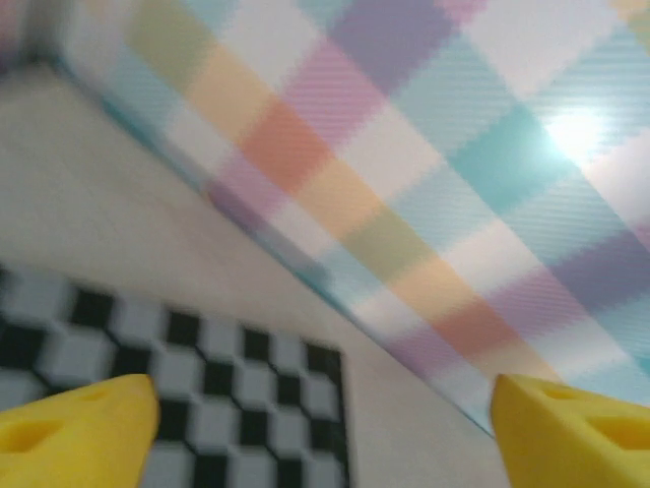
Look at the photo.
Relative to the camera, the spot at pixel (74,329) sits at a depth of 31.7 cm.
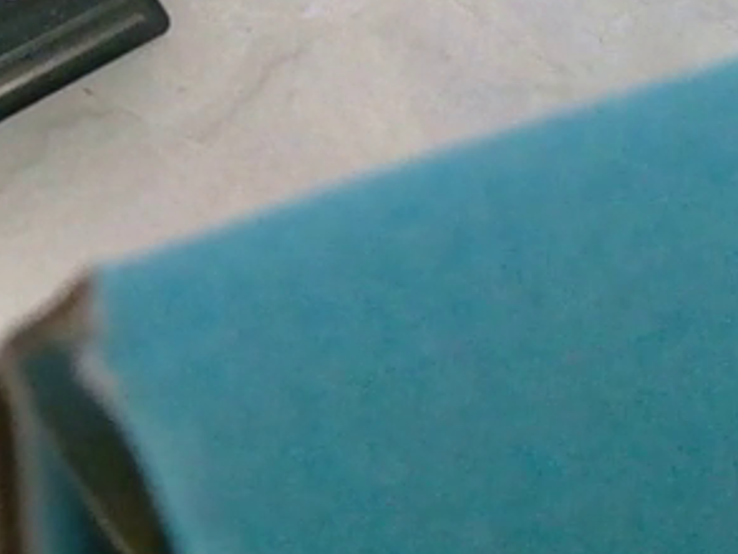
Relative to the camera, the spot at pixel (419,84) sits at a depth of 28.0 cm.
